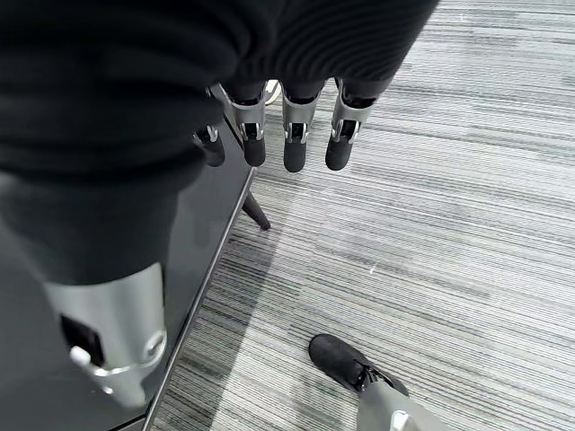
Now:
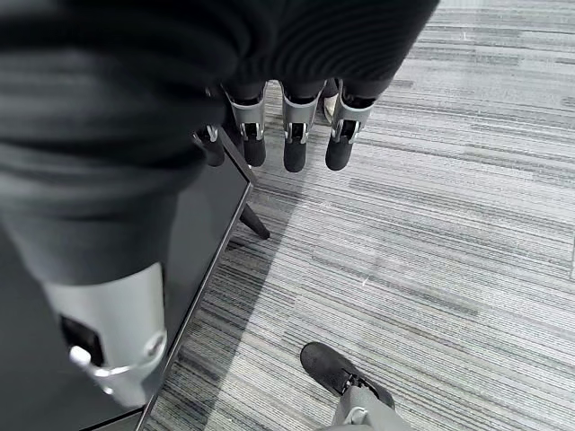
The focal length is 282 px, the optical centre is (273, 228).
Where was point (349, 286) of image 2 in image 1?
[356, 275]
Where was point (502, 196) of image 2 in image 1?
[508, 176]
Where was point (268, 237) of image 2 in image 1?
[268, 227]
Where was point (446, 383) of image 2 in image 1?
[462, 369]
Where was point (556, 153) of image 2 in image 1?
[559, 133]
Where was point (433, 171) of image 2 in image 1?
[437, 154]
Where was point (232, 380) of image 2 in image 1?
[236, 378]
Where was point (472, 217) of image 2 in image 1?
[478, 199]
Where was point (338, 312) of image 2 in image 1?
[345, 301]
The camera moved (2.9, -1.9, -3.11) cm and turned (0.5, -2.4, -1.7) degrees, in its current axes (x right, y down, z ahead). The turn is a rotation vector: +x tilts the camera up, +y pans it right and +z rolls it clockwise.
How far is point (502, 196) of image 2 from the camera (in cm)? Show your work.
In image 1: (508, 176)
Lens distortion: small
Corrected for the turn = (508, 176) rotated by (-0.5, 2.4, 1.7) degrees = (530, 184)
Shift in x = 530 - 502 = 28 px
Pixels from centre = 530 - 273 = 257 px
Depth = (focal length × move right - pixels from centre × move ahead) / shift = (282 × 2.9 - 257 × (-3.11)) / 28 = (817.8 - (-799.27)) / 28 = 1617.07 / 28 = 57.8 cm
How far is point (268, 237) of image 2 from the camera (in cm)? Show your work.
In image 1: (268, 227)
Lens distortion: small
Corrected for the turn = (268, 227) rotated by (-0.5, 2.4, 1.7) degrees = (280, 229)
Shift in x = 280 - 268 = 12 px
Pixels from centre = 280 - 273 = 7 px
Depth = (focal length × move right - pixels from centre × move ahead) / shift = (282 × 2.9 - 7 × (-3.11)) / 12 = (817.8 - (-21.77)) / 12 = 839.57 / 12 = 70.0 cm
